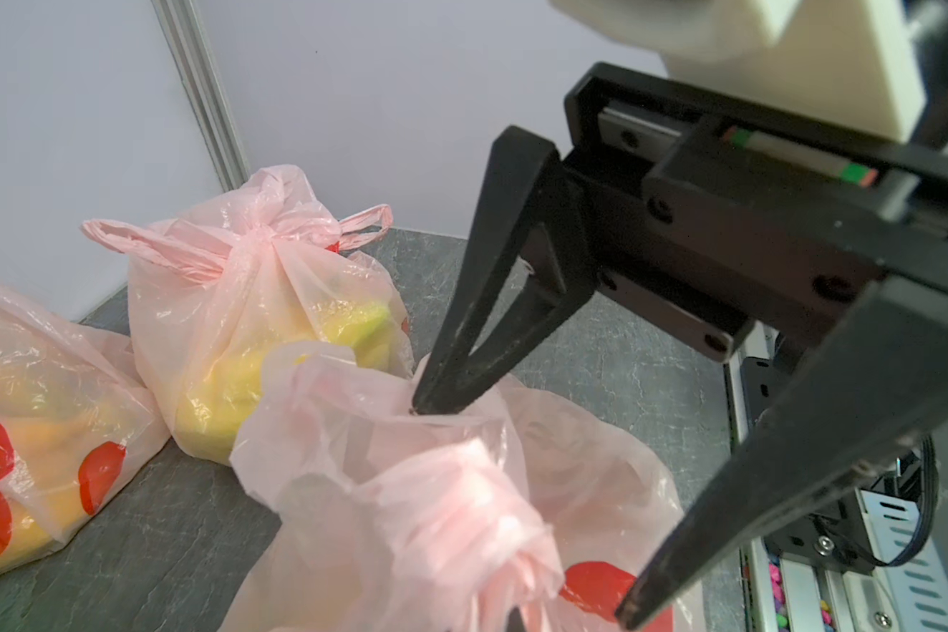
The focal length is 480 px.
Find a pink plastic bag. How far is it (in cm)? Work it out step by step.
Position in the image: (248, 278)
Edges: (135, 350), (370, 257)
Apparent size = √((370 − 135)² + (350 − 257)²) = 253 px
Actual size ≈ 20.2 cm
Depth = focal length × actual size / apparent size = 480 × 20.2 / 253 = 38.3 cm
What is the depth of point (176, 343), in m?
0.355
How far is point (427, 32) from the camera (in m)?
0.581
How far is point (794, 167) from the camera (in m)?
0.098
